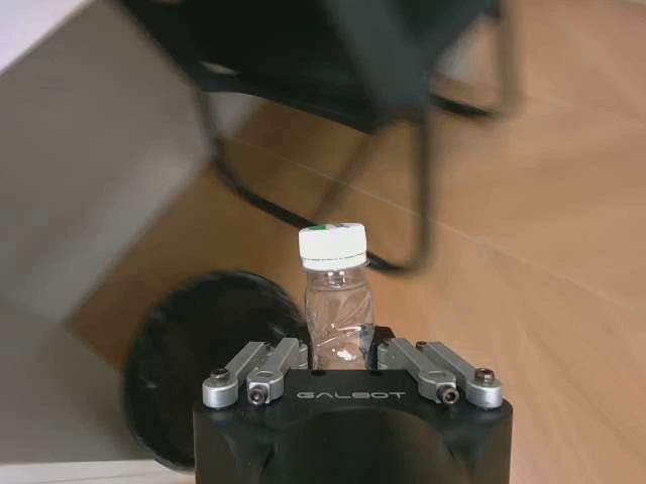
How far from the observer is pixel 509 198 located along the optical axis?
2.557 feet

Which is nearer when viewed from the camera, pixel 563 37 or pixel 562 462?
pixel 562 462

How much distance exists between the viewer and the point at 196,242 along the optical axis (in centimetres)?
87.7

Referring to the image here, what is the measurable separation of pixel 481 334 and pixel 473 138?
43.5 cm

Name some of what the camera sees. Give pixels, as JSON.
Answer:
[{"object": "clear plastic bottle", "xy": [336, 303]}]

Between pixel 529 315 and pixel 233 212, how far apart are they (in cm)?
62.6

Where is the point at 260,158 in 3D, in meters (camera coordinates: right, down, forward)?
(-0.143, -0.209, 0.961)

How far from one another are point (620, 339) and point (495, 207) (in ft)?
0.994

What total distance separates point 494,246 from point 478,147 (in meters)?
0.240

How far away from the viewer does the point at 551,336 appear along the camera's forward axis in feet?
2.117

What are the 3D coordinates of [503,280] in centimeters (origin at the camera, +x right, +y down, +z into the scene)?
(32.9, 6.5, 70.6)

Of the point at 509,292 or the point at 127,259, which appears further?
the point at 127,259

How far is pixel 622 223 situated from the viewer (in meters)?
0.712

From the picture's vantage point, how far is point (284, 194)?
90.1 cm

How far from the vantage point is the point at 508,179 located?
79.9cm

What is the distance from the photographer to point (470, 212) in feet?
2.567

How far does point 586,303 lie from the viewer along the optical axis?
0.660 m
